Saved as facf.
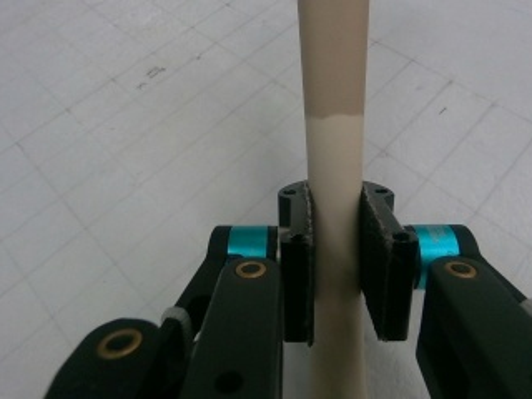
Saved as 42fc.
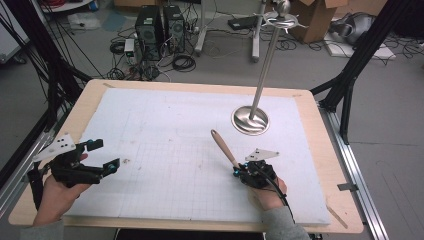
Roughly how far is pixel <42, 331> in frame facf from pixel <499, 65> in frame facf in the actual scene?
They're about 19.8 cm apart.
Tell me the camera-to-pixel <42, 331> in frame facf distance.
11.8 cm.
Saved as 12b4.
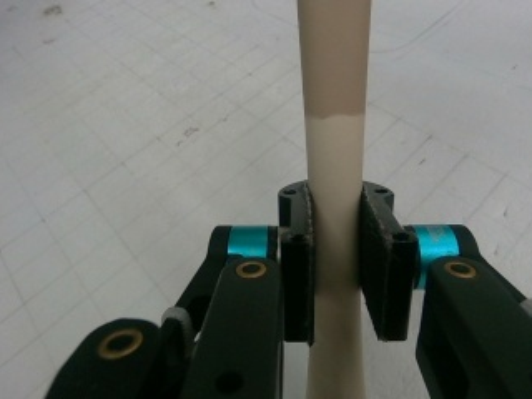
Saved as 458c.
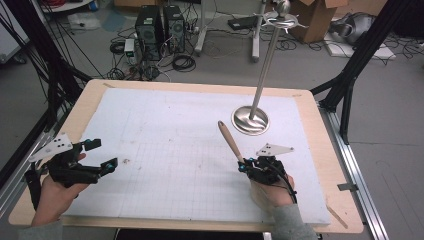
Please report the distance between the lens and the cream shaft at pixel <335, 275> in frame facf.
8.5 cm from the camera.
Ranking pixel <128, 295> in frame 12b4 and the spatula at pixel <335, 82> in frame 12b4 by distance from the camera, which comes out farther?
Pixel <128, 295> in frame 12b4 is the more distant one.
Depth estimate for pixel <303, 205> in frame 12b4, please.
Roughly 8.7 cm.
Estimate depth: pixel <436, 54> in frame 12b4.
It's about 20.9 cm away.
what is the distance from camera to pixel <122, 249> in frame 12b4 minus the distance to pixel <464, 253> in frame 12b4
10.1 cm.
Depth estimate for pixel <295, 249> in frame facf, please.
Its depth is about 7.2 cm.
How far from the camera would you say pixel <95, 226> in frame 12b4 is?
Pixel <95, 226> in frame 12b4 sits about 18.7 cm away.
